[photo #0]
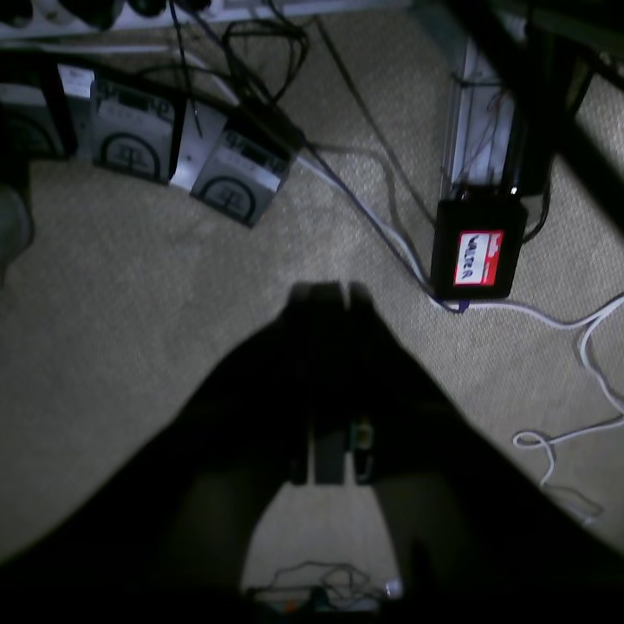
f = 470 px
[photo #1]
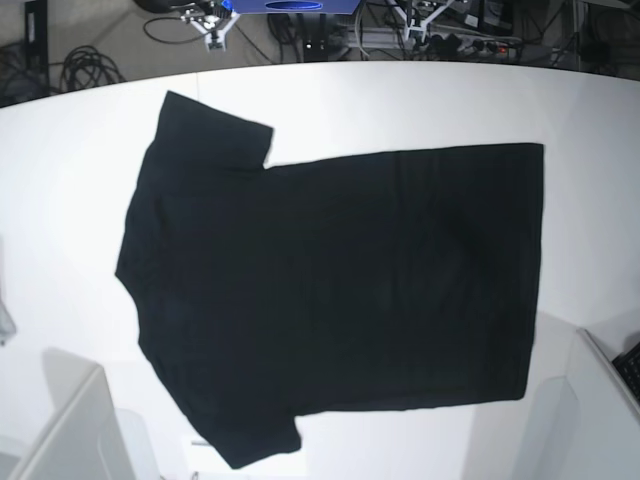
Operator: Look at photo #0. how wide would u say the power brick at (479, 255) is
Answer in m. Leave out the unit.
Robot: 0.105
